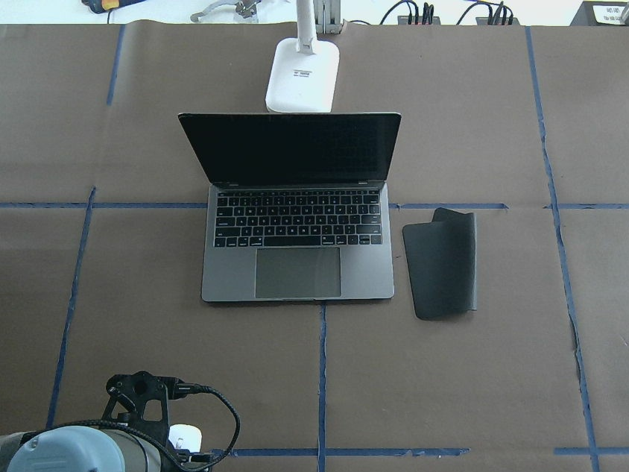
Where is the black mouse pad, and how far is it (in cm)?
(442, 250), 86.2 cm
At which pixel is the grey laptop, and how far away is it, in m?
(297, 209), 0.890 m
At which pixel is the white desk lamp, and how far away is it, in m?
(302, 77), 0.969 m
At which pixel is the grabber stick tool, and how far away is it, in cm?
(246, 8), 116.8 cm
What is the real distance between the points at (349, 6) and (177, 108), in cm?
49.5
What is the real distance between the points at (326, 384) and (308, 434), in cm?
7.7
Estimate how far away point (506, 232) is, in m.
0.885
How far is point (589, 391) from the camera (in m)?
0.790
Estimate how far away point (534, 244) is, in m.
0.877
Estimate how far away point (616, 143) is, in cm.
94.4
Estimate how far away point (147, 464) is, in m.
0.500
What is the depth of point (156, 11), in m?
1.191
